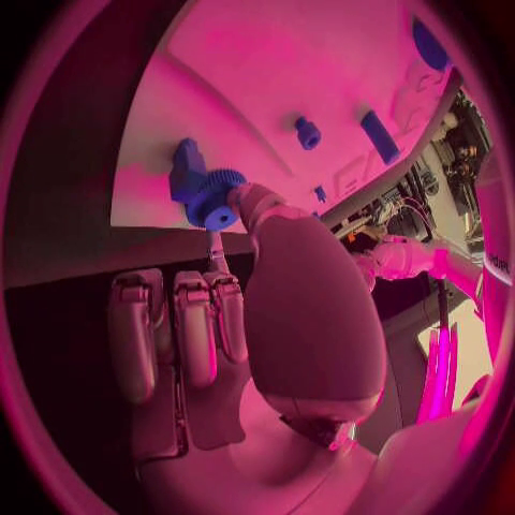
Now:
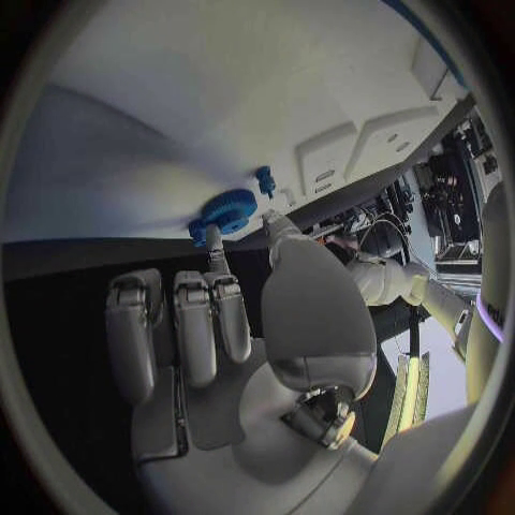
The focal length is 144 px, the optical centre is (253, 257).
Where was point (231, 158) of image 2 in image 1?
[308, 182]
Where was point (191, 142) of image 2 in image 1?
[298, 178]
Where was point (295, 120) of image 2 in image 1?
[338, 162]
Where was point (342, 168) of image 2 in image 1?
[363, 175]
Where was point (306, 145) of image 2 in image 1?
[342, 170]
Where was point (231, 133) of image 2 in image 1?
[313, 173]
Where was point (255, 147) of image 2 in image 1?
[320, 176]
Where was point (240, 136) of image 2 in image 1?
[316, 173]
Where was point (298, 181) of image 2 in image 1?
[336, 188]
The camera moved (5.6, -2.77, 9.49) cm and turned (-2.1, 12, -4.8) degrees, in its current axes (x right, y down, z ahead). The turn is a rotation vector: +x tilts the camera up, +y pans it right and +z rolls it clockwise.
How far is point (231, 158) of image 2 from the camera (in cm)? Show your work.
Match in image 1: (308, 182)
Lens distortion: too large to triangulate
Depth ~ 8.6 cm
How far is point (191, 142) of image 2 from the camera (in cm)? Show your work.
Match in image 1: (298, 178)
Lens distortion: too large to triangulate
Depth ~ 6.1 cm
